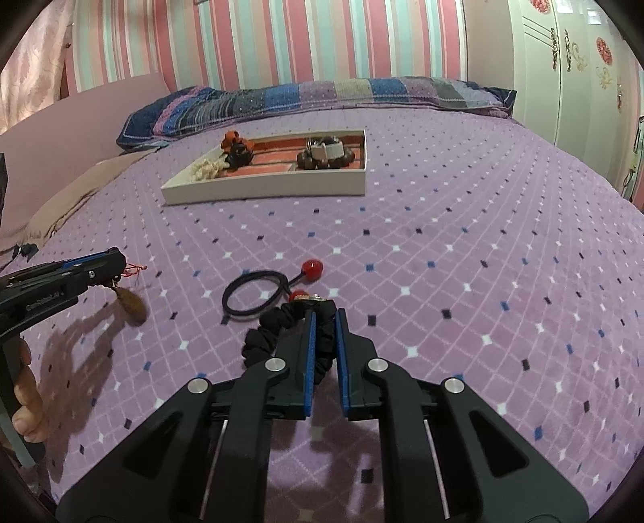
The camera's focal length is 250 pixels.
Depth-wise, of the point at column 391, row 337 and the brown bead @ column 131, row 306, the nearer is the point at column 391, row 337.
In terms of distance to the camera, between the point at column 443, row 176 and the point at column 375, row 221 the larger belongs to the point at column 443, row 176.
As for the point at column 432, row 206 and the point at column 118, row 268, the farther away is the point at column 432, row 206.
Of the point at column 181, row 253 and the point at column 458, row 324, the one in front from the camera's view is the point at column 458, row 324.
